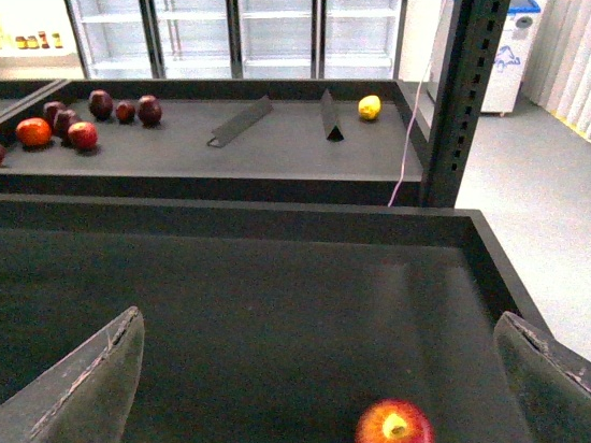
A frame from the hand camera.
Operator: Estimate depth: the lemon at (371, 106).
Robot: 52.6 inches
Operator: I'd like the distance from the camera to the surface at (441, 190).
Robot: 31.1 inches
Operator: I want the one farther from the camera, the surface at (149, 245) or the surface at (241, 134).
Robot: the surface at (241, 134)
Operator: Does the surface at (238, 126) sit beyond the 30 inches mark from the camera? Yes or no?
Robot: yes
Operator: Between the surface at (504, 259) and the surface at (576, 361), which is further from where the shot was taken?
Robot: the surface at (504, 259)
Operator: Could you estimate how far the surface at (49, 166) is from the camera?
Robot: 42.4 inches
